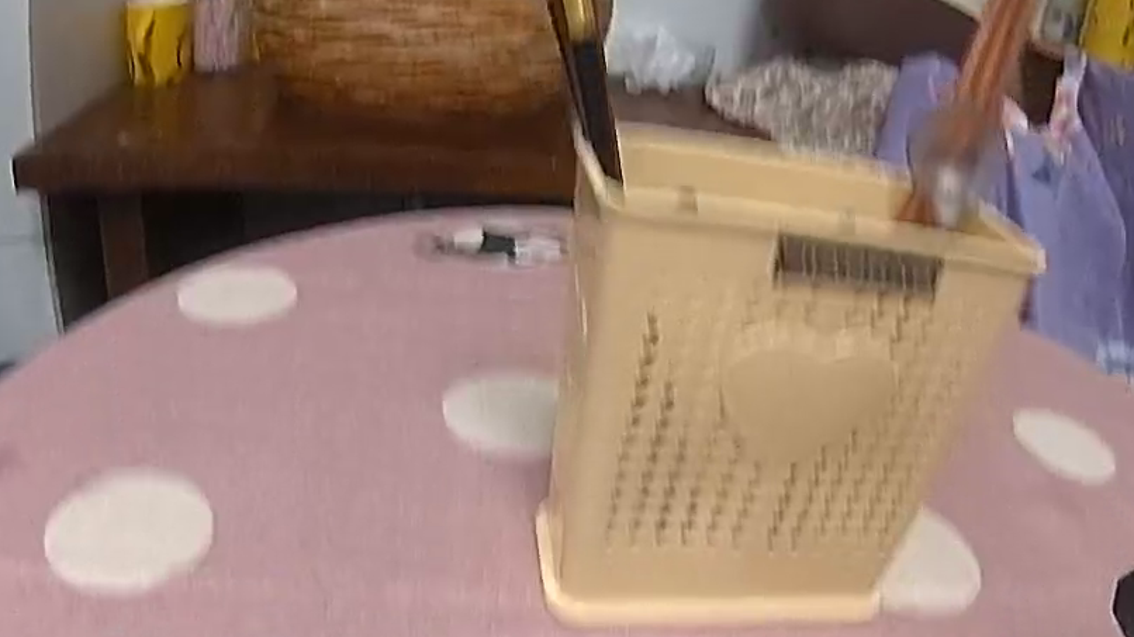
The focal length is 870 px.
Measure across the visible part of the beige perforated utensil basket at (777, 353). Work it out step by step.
Real size ≈ 16.8 cm
Edge pixels: (764, 620), (817, 158)
Size in pixels = sqrt((817 - 764)^2 + (620 - 158)^2) = 465 px
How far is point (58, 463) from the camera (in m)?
0.323
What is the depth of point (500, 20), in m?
0.703
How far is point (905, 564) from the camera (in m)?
0.351
